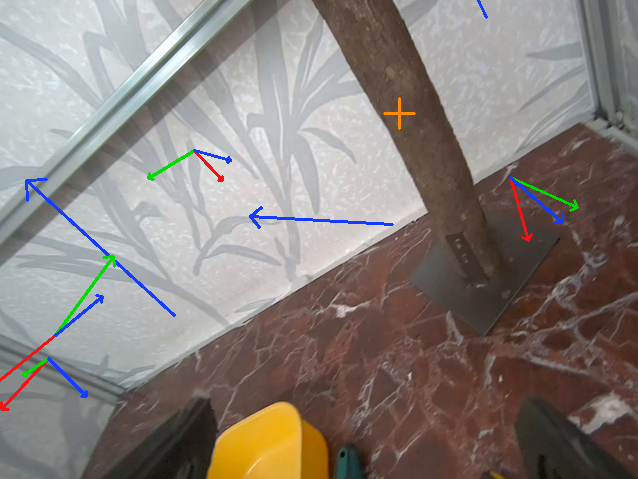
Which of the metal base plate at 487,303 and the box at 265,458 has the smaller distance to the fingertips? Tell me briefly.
the metal base plate

